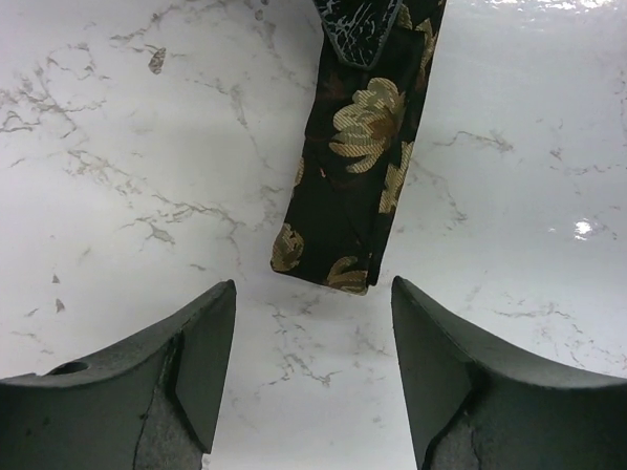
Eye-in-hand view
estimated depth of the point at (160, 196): 18.0 cm
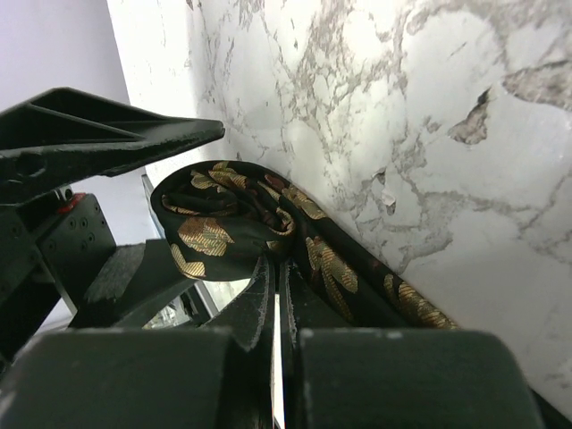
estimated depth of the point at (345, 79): 9.5 cm
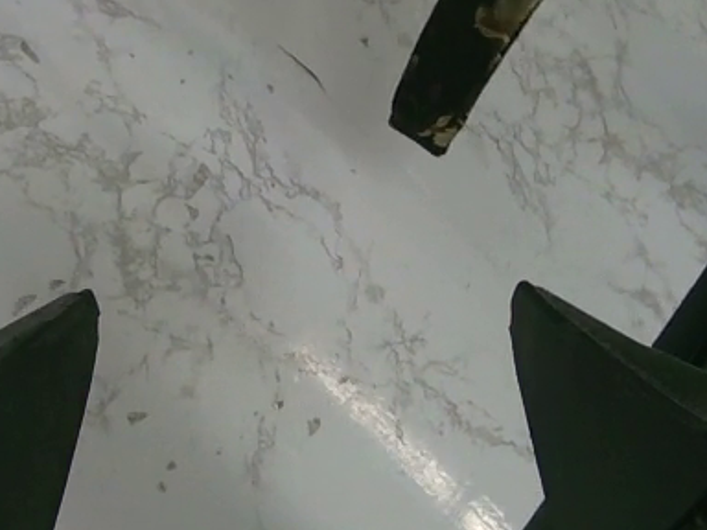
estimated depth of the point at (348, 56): 51.2 cm
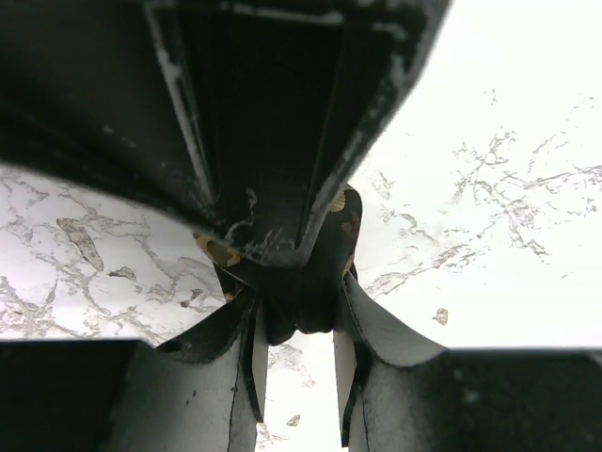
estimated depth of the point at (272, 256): 9.6 cm
